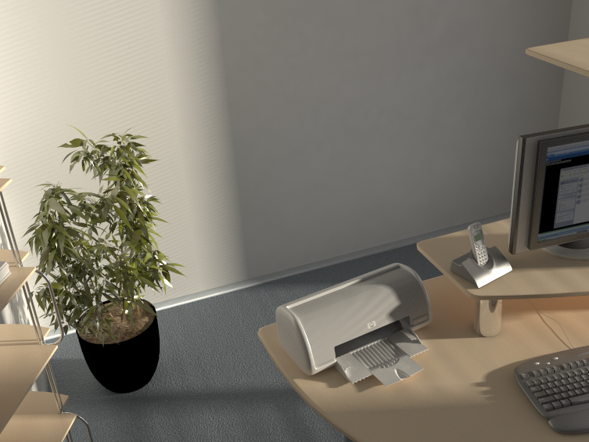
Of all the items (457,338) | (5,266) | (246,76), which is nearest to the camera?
(5,266)

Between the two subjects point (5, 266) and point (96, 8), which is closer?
point (5, 266)

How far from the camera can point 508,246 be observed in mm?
2174

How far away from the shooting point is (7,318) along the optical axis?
254 centimetres

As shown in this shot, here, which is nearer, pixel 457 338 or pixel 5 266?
pixel 5 266

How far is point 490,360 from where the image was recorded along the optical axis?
195cm

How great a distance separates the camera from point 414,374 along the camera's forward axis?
6.31 ft

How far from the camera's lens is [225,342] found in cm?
328

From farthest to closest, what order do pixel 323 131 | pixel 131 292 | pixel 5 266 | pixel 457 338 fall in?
pixel 323 131, pixel 131 292, pixel 457 338, pixel 5 266

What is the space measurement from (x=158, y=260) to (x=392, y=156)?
142 cm

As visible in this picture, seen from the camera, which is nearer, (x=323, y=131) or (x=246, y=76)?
(x=246, y=76)

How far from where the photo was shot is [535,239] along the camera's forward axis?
2.03 meters

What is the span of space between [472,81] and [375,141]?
62 centimetres

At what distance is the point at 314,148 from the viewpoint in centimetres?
349

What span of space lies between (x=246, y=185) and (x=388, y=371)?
1708 mm

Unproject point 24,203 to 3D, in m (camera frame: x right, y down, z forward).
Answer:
(-1.18, -0.08, 3.10)

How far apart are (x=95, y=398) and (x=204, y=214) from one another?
3.21 feet

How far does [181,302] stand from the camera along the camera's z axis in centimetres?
357

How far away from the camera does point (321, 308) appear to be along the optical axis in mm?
1964

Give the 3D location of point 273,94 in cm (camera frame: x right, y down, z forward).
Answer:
(-10, -60, 328)

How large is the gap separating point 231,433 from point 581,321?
142cm

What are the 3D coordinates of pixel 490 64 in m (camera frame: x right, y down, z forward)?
(1.05, -0.83, 3.64)

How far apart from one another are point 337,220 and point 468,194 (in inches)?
32.4
